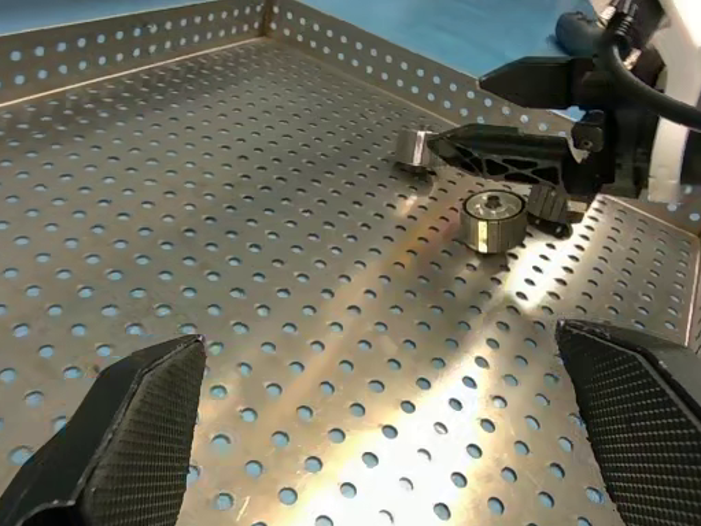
Depth reading at the surface at (74,80), in metres? Just the number.
0.347
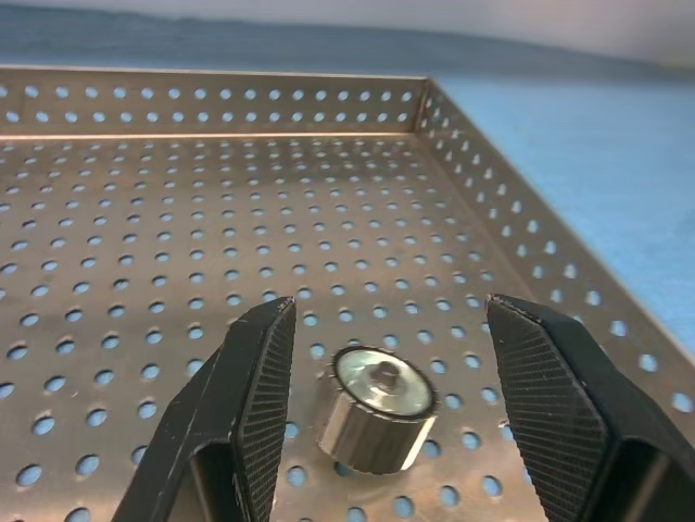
Depth reading at the surface at (215,280), in metres? Just the number.
0.204
